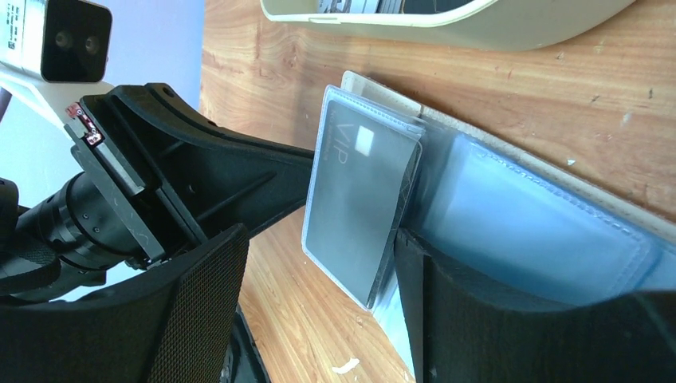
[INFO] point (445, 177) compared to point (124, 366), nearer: point (124, 366)
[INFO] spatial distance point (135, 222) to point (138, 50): 529 mm
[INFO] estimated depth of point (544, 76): 102 mm
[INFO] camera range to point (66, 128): 159 mm
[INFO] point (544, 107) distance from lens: 102 mm
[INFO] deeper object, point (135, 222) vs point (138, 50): point (138, 50)
